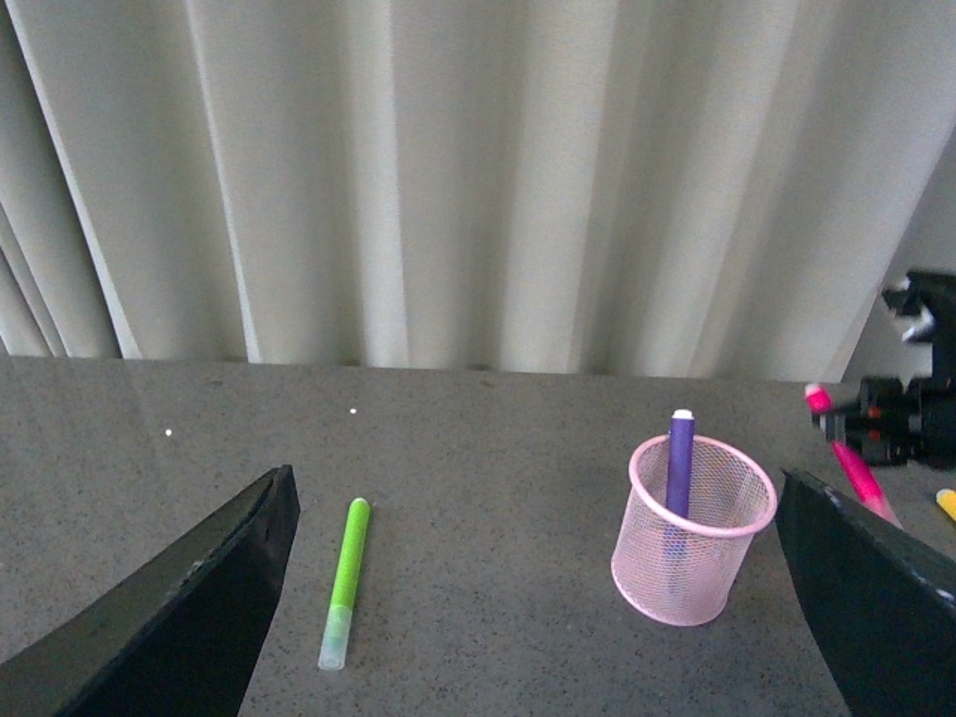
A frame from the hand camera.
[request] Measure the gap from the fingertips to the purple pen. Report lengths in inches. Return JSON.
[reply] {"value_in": 12.4}
